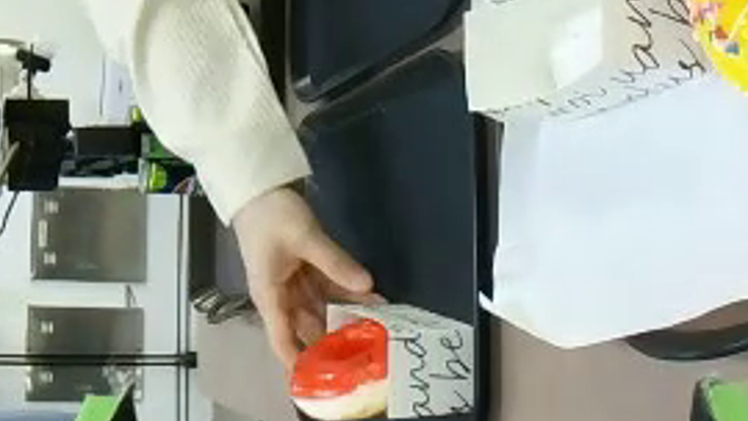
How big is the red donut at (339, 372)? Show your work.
True size ~ 5.5 cm
Edge pixels: (340, 328), (340, 419)
Apparent size = 419 - 328 = 91 px
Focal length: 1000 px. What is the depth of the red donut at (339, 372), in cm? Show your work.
Depth = focal length * true size / apparent size = 1000 * 5.5 / 91 = 60.4 cm
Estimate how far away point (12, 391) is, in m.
4.102
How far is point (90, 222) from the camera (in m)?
4.347
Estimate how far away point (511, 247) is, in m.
0.495
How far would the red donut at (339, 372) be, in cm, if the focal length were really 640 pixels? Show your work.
Depth = focal length * true size / apparent size = 640 * 5.5 / 91 = 38.7 cm
